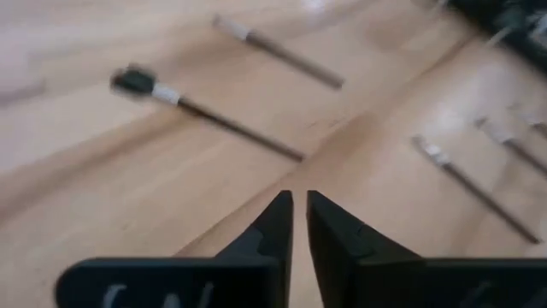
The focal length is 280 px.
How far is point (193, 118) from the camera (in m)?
0.207
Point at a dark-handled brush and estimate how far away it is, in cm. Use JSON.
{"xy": [133, 80], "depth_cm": 20.5}
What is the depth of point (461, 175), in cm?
27.1
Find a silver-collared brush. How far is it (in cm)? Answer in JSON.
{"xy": [251, 37], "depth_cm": 27.3}
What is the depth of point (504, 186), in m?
0.284
